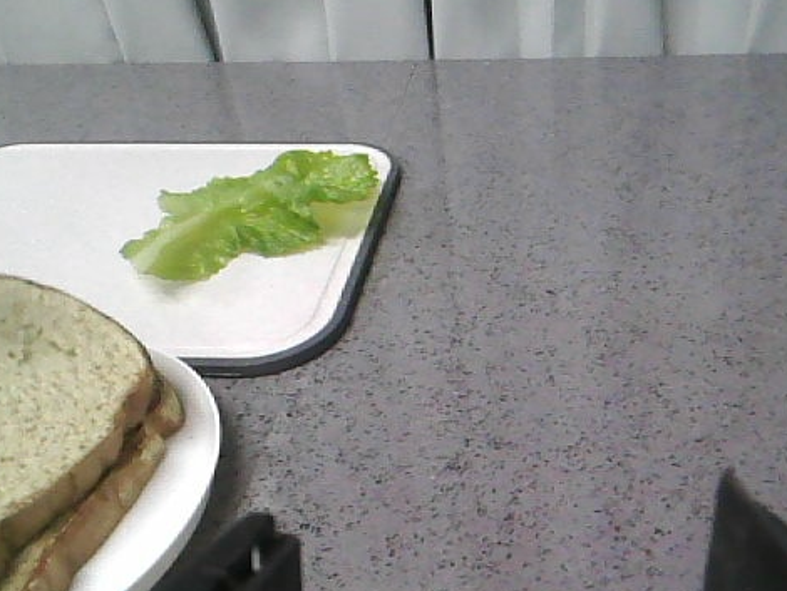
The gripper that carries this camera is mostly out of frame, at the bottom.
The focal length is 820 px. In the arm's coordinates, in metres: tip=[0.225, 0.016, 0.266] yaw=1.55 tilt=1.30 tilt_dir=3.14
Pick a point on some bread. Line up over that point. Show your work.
Bread: at (54, 384)
Going straight down, the gripper lands: below the picture
Offset right in the picture ≈ -0.181 m
Offset up in the picture ≈ 0.180 m
Picture right, in the arm's axes = (cos(yaw), sin(yaw)) = (cos(1.55), sin(1.55)) = (0.021, 1.000)
Picture up, in the arm's axes = (-sin(yaw), cos(yaw)) = (-1.000, 0.021)
Move = offset right * picture right + offset up * picture up = -0.181 * (0.021, 1.000) + 0.180 * (-1.000, 0.021) = (-0.184, -0.177) m
Target = tip + move = (0.225, 0.016) + (-0.184, -0.177) = (0.041, -0.161) m
Length of the move = sqrt((-0.184)^2 + (-0.177)^2) = 0.255 m
Lined up already (within 0.02 m)? 0.255 >= 0.02, so no
